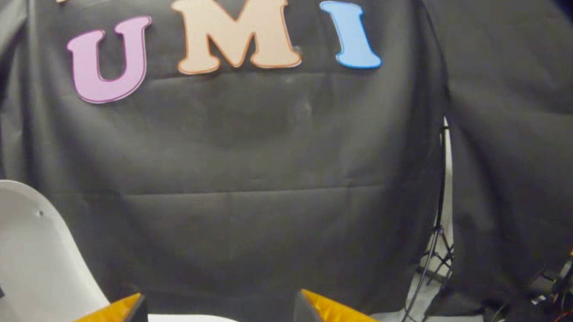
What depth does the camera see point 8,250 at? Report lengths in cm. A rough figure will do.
The camera is 30 cm from point 8,250.

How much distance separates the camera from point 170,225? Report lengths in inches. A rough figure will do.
28 in.

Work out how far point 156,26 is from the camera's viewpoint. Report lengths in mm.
712 mm from the camera.

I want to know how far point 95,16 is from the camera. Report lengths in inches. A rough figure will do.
27 in or so.

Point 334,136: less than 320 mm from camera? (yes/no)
no

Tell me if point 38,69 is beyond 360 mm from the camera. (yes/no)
yes

